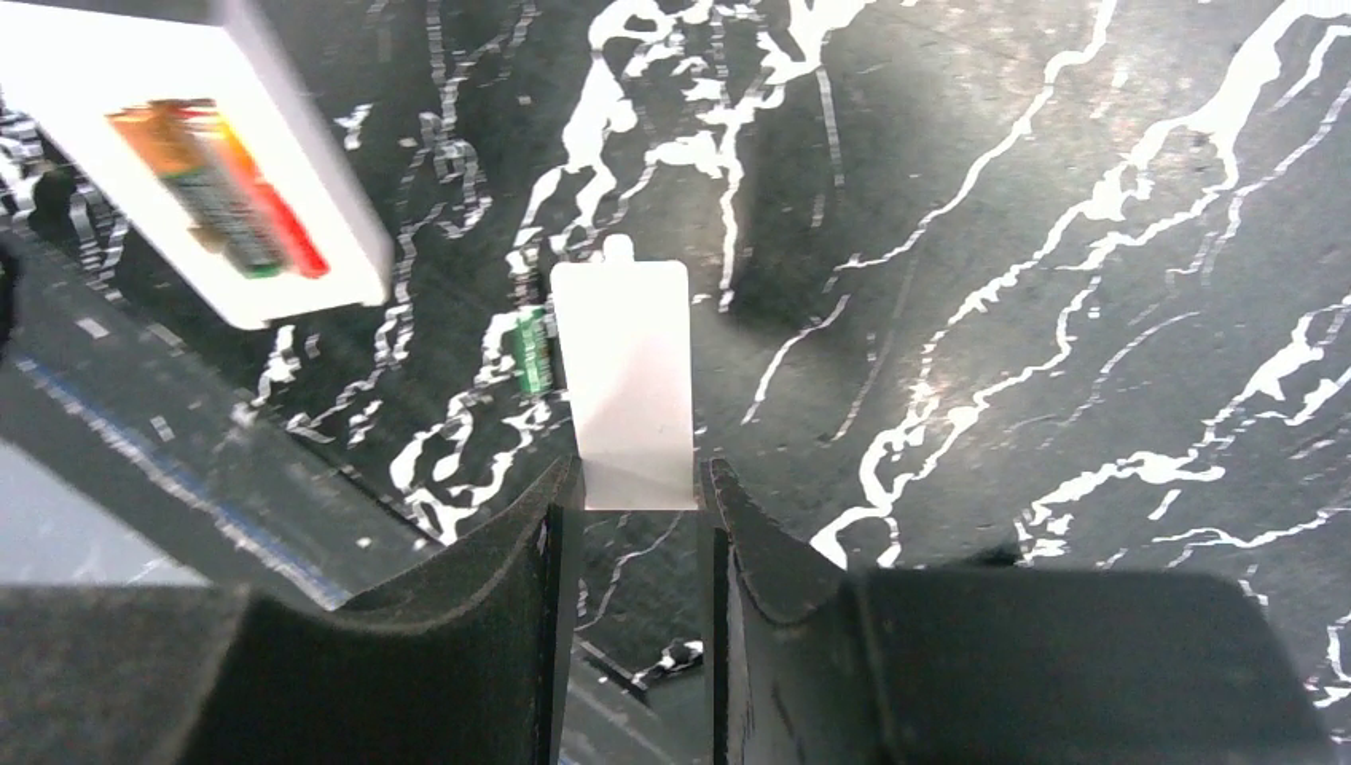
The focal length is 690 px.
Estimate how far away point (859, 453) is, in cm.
22.4
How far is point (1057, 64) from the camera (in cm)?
16.8
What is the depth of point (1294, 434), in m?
0.19
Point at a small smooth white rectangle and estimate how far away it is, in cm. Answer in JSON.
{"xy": [622, 302], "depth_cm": 12.3}
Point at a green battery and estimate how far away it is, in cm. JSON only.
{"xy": [532, 341], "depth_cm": 23.5}
